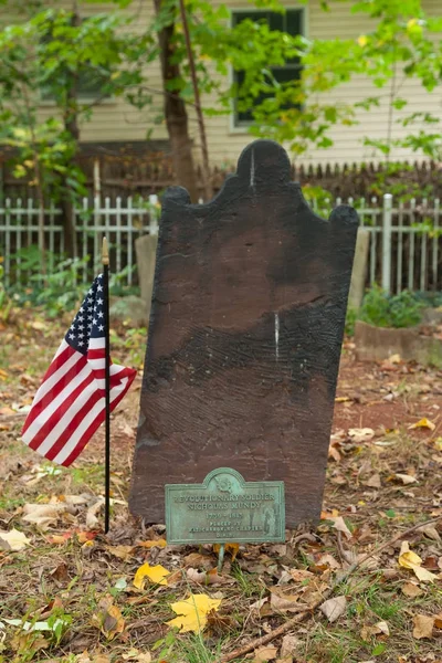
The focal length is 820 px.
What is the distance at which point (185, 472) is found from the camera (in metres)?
3.61

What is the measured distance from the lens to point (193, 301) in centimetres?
353

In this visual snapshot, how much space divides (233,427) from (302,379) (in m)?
0.37

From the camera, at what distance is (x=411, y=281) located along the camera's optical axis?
11.5m

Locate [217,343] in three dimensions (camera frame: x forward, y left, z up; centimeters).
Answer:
(355, 2, -5)

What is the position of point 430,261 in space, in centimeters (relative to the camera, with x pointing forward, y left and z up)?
(1176, -301, 101)

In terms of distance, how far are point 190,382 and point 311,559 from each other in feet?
2.95

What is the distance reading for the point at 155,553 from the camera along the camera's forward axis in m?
3.46

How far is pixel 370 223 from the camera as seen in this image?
11.7m

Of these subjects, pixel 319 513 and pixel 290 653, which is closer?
pixel 290 653

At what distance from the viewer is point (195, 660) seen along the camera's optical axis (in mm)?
2639

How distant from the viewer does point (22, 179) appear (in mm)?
12344

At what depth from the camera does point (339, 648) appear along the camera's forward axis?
2682 mm

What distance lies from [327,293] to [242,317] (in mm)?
382

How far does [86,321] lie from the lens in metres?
3.51

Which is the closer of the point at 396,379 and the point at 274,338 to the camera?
the point at 274,338

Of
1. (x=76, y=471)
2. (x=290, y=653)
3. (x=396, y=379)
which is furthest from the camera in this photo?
(x=396, y=379)

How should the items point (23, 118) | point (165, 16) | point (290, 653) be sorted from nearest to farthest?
point (290, 653)
point (165, 16)
point (23, 118)

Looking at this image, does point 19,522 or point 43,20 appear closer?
point 19,522

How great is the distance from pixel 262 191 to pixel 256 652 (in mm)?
1857

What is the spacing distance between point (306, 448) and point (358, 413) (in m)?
2.16

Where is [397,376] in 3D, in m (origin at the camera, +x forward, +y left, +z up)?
(6.97, -1.50, -0.38)

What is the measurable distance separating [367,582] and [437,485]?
1.35 m
